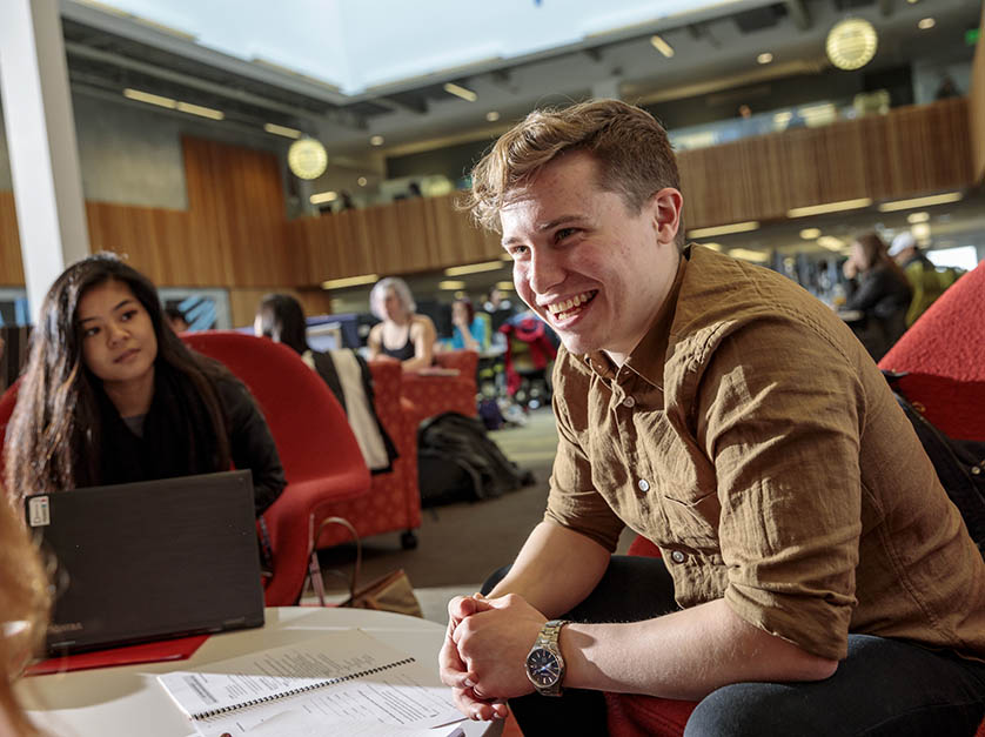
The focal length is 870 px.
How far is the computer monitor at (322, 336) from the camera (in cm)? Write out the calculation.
Endpoints: (307, 336), (342, 336)
Physical size ~ 23.8 cm
Apparent size = 342 - 307 = 35 px
Distance = focal length * physical size / apparent size = 870 * 23.8 / 35 = 591.6 cm
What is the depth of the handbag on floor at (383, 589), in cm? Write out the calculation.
Endpoints: (309, 579), (409, 579)
Physical size ~ 24.3 cm
Apparent size = 409 - 309 = 100 px
Distance = focal length * physical size / apparent size = 870 * 24.3 / 100 = 211.4 cm
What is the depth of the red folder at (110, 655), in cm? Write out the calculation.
Endpoints: (29, 672), (202, 646)
Physical size ~ 28.8 cm
Apparent size = sqrt((202 - 29)**2 + (672 - 646)**2) = 175 px
Distance = focal length * physical size / apparent size = 870 * 28.8 / 175 = 143.2 cm
